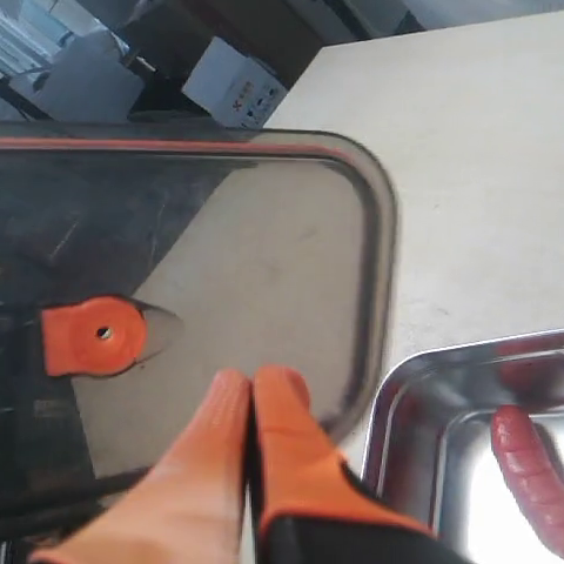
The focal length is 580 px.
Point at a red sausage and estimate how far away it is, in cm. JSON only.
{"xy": [562, 522], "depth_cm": 29.9}
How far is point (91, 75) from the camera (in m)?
2.016
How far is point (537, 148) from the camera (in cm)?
48.4
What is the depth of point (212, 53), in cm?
162.0
